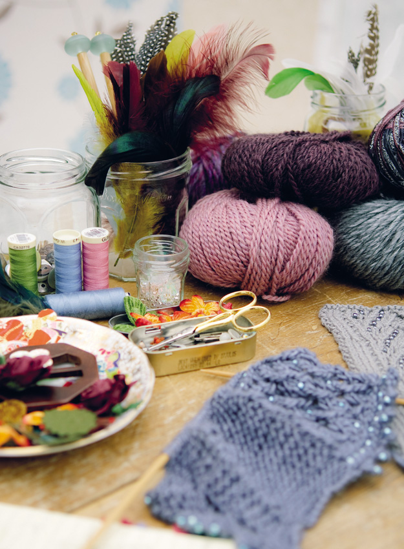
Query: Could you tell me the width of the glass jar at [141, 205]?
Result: 0.094 m.
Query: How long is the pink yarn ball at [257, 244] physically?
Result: 0.121 m.
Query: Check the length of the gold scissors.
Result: 0.091 m.
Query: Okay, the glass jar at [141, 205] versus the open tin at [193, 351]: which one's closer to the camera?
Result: The open tin.
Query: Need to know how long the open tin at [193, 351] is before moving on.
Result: 0.087 m.
